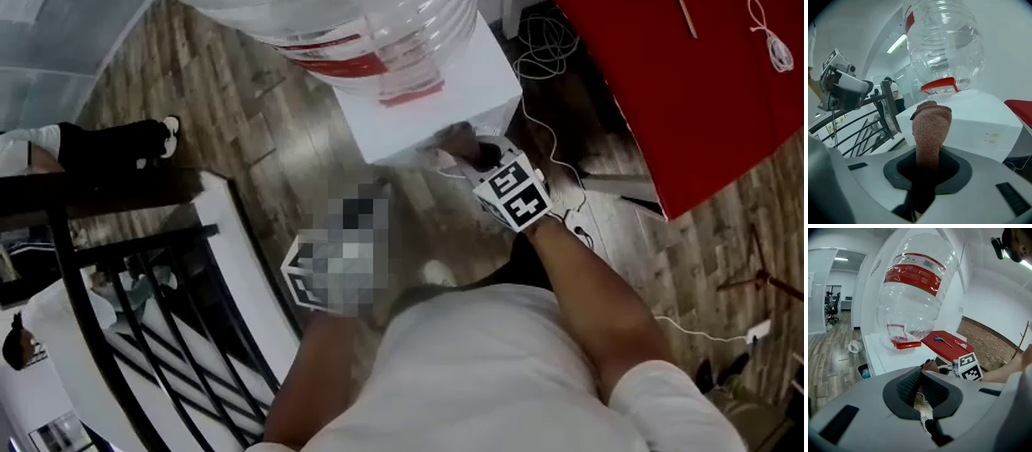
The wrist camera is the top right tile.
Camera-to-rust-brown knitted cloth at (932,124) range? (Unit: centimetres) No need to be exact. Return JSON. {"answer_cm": 7}
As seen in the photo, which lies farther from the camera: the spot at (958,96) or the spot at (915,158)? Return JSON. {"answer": "spot at (958,96)"}
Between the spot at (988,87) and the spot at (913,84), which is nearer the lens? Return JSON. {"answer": "spot at (988,87)"}
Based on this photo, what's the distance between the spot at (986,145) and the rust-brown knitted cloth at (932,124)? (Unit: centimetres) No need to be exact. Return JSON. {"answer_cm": 10}
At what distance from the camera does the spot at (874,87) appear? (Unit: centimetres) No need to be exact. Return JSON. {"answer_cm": 311}
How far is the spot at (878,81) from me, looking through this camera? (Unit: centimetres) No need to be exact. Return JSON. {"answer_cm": 317}
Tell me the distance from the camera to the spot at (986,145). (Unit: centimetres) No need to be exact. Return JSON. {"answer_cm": 7}
